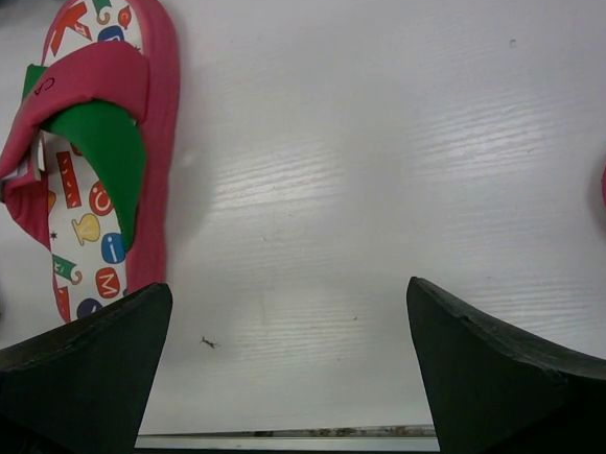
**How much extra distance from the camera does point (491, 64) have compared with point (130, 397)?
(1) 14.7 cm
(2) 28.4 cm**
1

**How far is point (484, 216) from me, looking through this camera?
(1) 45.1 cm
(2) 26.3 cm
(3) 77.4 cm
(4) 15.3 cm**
2

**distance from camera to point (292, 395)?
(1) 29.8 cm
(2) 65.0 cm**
1

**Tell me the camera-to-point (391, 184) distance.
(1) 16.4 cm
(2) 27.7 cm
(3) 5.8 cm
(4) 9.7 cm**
2

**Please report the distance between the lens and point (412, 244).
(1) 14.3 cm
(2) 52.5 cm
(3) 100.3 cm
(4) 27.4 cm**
4

